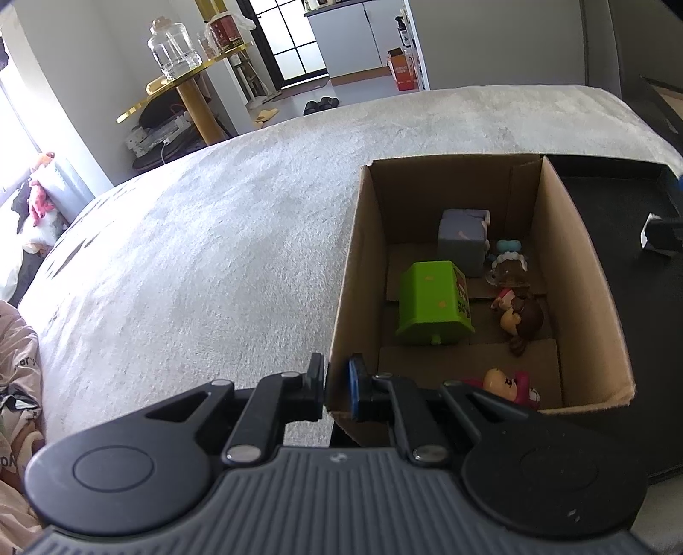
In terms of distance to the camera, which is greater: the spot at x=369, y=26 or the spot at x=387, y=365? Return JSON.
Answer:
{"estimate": "spot at x=369, y=26"}
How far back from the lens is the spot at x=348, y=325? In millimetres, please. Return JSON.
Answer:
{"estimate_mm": 157}
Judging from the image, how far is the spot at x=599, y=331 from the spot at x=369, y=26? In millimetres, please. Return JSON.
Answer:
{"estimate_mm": 2562}
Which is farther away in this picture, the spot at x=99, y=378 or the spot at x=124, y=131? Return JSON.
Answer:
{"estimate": "spot at x=124, y=131"}
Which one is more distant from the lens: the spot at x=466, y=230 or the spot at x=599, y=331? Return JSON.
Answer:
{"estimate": "spot at x=466, y=230"}
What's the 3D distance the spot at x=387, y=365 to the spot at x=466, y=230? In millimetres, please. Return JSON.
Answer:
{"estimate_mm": 112}
